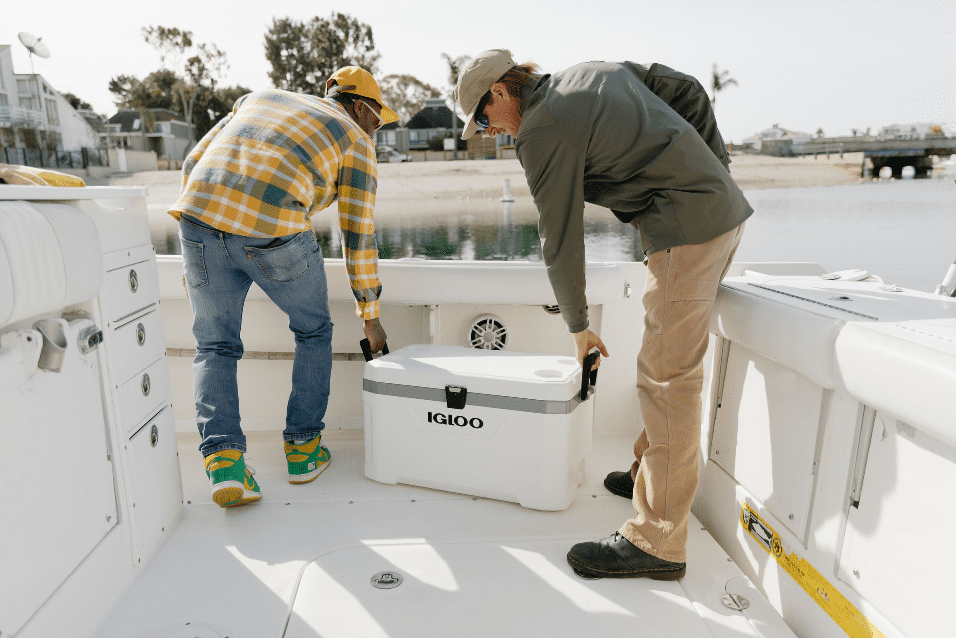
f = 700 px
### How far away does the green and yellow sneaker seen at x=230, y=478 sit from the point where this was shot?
2.08m

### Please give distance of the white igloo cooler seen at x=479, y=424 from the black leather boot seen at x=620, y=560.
0.58m

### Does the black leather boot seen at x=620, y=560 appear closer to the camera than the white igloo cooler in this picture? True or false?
true

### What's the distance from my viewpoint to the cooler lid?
2.11m

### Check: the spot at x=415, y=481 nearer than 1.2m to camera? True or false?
false

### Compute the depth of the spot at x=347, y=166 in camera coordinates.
2.18m

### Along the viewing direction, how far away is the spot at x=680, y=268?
1.68m

